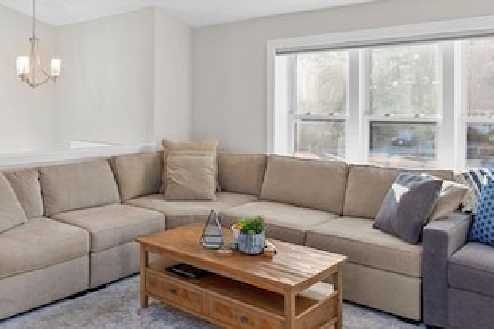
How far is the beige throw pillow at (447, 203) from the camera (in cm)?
320.9
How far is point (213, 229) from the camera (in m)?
3.047
